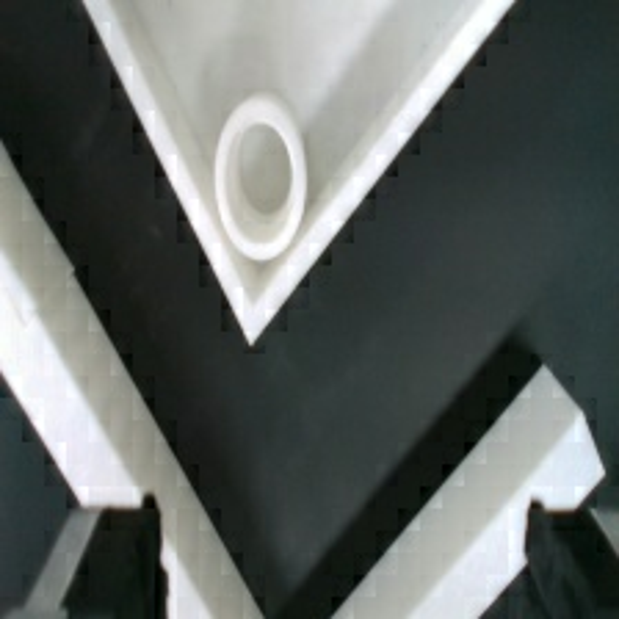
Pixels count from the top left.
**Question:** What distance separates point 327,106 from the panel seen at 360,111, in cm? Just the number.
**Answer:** 1.4

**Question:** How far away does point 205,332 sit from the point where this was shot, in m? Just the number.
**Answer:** 0.194

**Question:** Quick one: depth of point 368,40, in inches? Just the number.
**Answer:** 6.9

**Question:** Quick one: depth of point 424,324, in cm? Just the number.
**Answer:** 19.7

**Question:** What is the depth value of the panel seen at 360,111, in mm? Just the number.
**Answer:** 181

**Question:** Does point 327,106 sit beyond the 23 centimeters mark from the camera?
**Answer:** No

